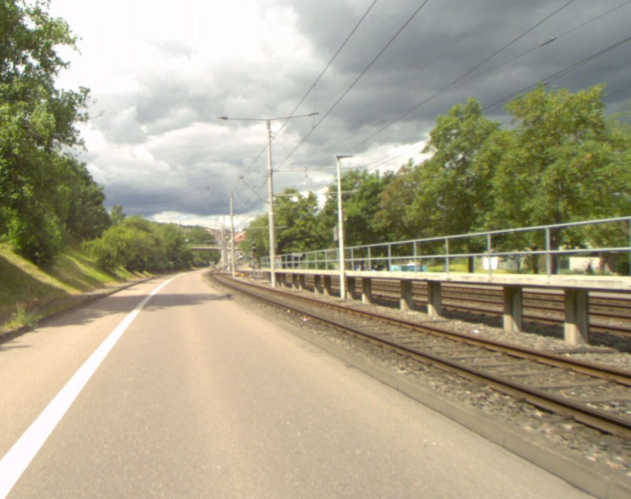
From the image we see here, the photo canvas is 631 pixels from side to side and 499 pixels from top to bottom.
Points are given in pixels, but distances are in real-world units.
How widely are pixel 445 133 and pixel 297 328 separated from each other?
24.9 m

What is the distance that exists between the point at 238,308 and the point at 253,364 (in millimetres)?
11164

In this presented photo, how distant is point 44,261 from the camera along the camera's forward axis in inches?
1081

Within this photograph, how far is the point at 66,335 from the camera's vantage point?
12.2 meters

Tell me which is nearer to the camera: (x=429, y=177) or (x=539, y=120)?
(x=539, y=120)

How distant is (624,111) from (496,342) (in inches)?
1405

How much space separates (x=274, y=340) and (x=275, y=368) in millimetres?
3028

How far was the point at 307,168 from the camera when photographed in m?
35.9

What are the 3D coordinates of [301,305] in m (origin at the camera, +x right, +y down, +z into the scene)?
(-0.78, 2.16, 21.16)

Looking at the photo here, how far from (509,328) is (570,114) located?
63.1 ft

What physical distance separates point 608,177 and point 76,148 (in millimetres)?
22853

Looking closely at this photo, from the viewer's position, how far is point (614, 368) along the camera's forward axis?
9499mm

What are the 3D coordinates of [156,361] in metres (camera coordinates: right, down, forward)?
(-2.83, 1.98, 9.03)

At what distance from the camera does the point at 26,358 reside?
903cm

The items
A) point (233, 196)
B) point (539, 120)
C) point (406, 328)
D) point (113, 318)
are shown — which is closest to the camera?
point (406, 328)

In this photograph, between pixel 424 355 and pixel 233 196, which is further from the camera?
pixel 233 196

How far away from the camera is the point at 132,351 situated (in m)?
10.0

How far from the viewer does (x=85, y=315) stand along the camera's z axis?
17307 mm

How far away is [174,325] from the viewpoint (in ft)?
47.2

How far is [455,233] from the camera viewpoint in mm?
37121

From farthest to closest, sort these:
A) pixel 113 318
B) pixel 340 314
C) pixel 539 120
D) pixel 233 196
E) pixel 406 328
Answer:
pixel 233 196, pixel 539 120, pixel 340 314, pixel 113 318, pixel 406 328

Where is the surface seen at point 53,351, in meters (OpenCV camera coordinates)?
(-5.29, 2.07, 9.83)

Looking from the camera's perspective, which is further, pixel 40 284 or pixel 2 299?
pixel 40 284
